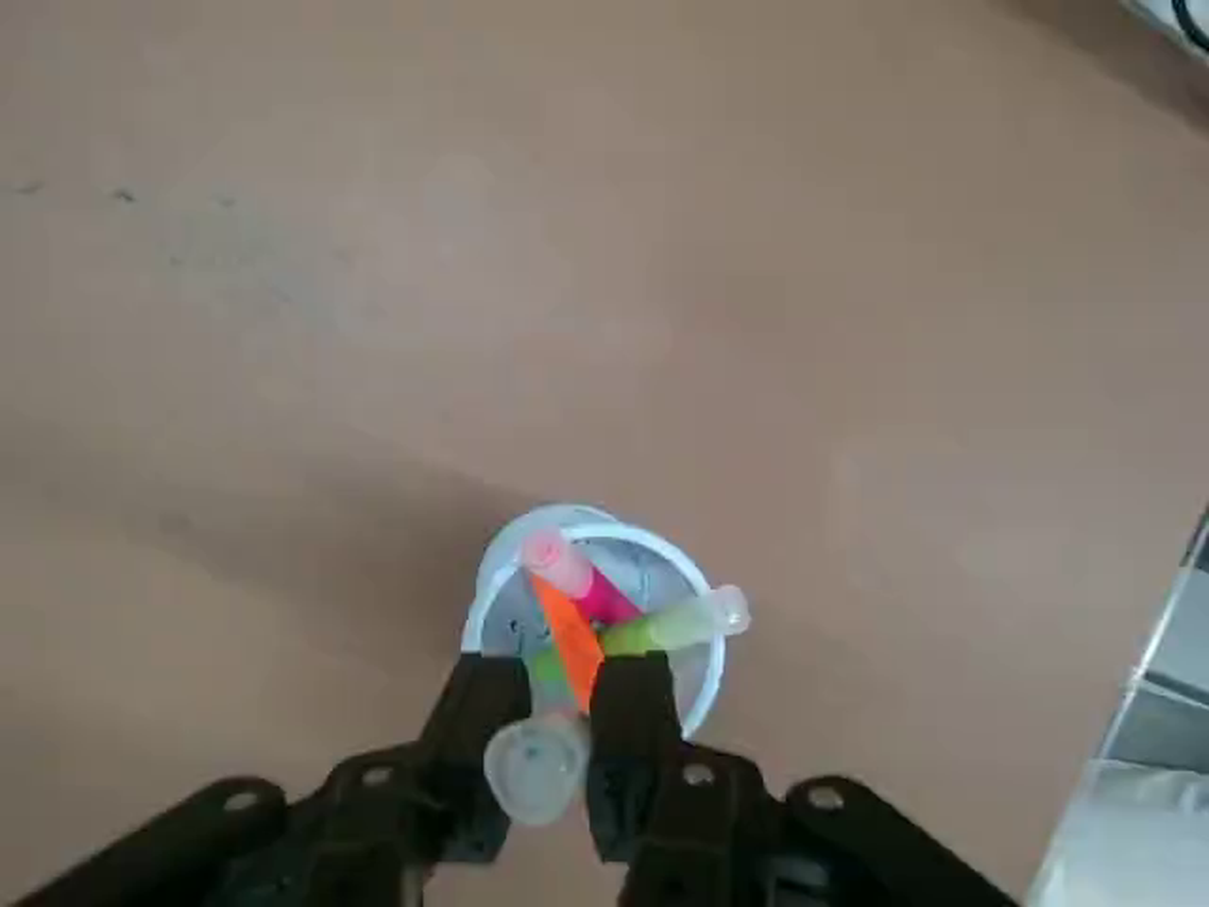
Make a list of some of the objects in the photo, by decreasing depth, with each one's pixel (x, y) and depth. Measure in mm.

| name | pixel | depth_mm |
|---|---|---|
| white plastic cup | [505, 616] | 256 |
| pink marker | [546, 554] | 234 |
| green marker | [724, 611] | 226 |

